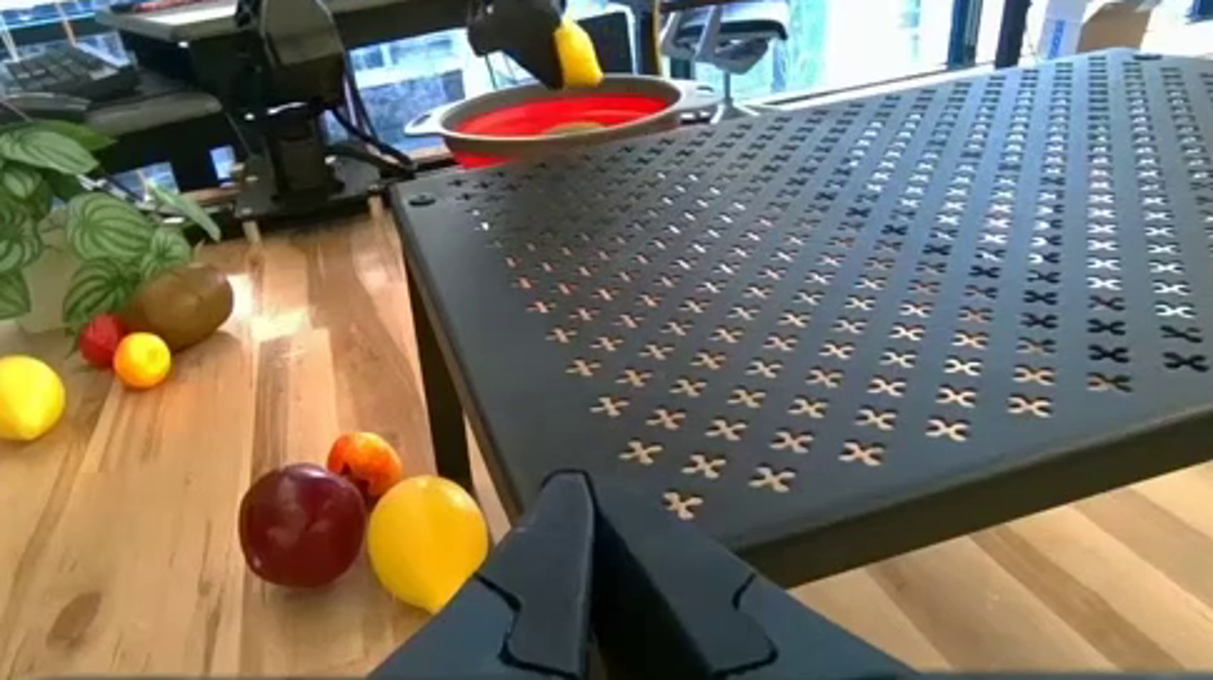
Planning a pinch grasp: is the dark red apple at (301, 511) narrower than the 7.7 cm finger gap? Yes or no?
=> Yes
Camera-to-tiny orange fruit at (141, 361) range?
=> Estimated at 48.8 cm.
